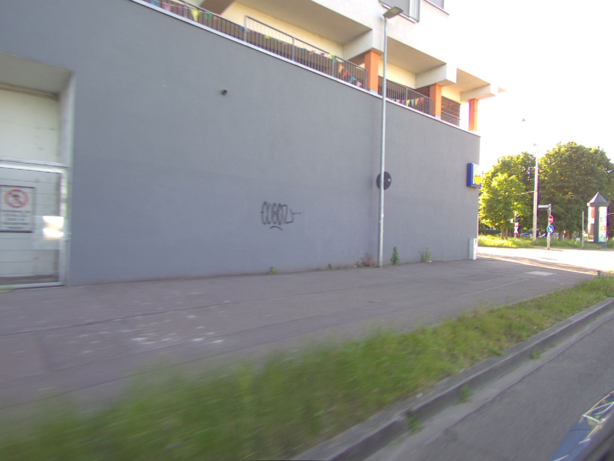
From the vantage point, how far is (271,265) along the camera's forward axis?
1001cm

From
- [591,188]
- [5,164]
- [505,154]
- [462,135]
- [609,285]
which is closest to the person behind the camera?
[5,164]

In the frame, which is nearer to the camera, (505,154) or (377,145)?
(377,145)

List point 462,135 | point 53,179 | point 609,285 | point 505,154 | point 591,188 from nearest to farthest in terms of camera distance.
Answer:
point 53,179 → point 609,285 → point 462,135 → point 591,188 → point 505,154

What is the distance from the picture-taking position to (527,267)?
46.0 feet

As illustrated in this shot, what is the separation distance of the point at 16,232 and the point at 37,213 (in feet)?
1.80

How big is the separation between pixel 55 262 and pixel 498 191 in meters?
50.0

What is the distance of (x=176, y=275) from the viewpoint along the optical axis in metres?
8.31

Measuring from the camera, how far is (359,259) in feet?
40.9

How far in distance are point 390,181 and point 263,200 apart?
469 centimetres

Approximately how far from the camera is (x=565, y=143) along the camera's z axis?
2027 inches

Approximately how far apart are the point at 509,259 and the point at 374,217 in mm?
7659

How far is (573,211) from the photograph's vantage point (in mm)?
49958

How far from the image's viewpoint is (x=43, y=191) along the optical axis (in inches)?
318

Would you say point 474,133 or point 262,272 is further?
point 474,133

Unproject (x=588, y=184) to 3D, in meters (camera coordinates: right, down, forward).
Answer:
(33.74, -5.27, 47.40)

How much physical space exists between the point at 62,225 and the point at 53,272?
188 cm

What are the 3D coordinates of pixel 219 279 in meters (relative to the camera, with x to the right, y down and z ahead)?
(-1.94, 1.04, 8.39)

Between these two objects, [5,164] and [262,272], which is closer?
[5,164]

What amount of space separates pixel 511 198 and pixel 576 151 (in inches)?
486

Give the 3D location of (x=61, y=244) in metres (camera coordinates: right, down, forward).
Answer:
(-4.63, 0.25, 6.98)

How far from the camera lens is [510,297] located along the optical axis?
7853 millimetres

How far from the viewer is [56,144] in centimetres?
831
